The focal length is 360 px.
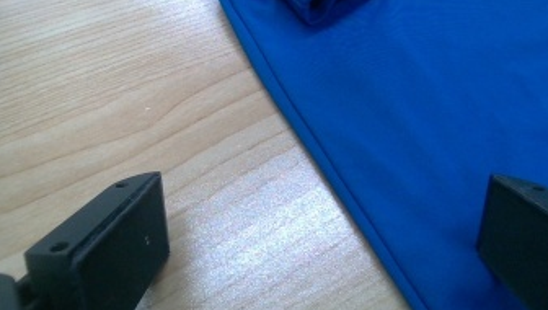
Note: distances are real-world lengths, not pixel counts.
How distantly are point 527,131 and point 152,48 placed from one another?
0.138 m

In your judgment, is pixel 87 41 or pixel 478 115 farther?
pixel 87 41

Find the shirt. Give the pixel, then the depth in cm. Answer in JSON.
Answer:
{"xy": [450, 93], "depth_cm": 12.2}

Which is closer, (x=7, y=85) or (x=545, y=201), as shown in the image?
(x=545, y=201)

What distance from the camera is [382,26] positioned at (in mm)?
139

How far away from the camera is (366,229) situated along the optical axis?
0.100 m

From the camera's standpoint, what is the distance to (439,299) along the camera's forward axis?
0.090 m

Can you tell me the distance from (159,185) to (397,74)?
9.1 cm

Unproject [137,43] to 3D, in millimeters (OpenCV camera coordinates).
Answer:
(-53, -43, 142)

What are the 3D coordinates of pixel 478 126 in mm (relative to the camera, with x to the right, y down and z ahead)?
(69, -10, 116)

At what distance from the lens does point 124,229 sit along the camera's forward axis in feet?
0.237

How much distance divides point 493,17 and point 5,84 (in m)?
0.190

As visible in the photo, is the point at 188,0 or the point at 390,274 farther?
the point at 188,0

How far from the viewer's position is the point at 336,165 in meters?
0.111

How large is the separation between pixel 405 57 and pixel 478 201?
5.9 cm

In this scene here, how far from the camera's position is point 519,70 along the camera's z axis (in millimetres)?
127

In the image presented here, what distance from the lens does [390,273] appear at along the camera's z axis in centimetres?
9.4

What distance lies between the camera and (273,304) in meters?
0.092
